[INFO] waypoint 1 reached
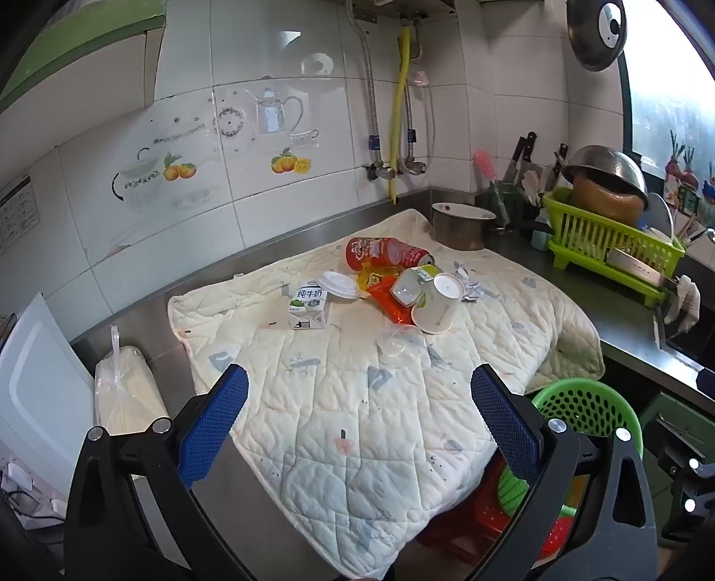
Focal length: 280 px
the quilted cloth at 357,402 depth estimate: 14 in
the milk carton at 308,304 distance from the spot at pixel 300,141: 14 in
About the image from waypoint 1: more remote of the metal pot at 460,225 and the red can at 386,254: the metal pot
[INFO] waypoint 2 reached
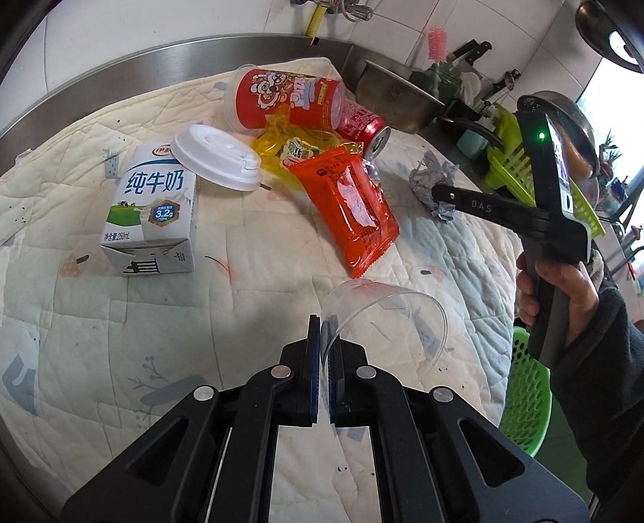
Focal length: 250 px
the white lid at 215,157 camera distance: 6 in
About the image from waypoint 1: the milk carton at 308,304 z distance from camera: 19 in
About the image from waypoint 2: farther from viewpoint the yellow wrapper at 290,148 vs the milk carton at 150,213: the yellow wrapper
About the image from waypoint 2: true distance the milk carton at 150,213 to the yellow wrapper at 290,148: 5 in
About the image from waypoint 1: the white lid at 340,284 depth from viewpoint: 21 in
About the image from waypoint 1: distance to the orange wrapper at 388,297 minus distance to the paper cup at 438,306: 3 in
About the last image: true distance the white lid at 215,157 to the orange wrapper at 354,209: 5 in
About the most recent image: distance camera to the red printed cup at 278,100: 8 in
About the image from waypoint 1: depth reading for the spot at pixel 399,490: 9 in
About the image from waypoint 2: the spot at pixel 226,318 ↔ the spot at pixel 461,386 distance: 8 in
